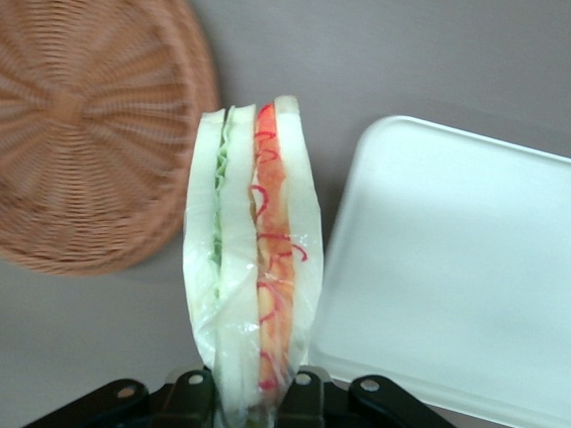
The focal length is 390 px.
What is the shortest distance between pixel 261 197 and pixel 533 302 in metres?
0.338

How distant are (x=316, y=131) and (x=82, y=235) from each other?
0.243 metres

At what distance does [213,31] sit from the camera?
0.336 metres

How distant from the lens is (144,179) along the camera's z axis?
0.363 m

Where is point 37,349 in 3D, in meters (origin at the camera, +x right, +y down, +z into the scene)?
(-0.282, 0.155, 0.439)

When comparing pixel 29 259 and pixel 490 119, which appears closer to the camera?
pixel 490 119

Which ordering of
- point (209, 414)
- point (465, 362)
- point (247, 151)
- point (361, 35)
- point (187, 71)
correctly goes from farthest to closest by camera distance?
point (465, 362), point (361, 35), point (187, 71), point (247, 151), point (209, 414)

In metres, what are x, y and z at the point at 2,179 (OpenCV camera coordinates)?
(-0.274, -0.034, 0.376)

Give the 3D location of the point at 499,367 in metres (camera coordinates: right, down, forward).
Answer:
(0.213, 0.153, 0.386)

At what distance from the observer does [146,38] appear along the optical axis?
0.332 m

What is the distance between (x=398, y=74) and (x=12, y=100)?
1.141 feet

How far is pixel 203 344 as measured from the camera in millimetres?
122

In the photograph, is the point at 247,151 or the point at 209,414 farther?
the point at 247,151

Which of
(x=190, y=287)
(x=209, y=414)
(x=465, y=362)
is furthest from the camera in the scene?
(x=465, y=362)

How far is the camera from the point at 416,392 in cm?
40.2

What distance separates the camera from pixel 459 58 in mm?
323

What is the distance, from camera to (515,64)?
12.59 inches

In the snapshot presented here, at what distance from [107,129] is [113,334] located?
221 millimetres

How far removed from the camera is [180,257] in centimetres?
39.8

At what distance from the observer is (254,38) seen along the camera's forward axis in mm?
334

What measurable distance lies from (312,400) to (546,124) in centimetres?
33.1

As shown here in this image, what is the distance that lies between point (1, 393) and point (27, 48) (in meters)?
0.394

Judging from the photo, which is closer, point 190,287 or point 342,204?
point 190,287
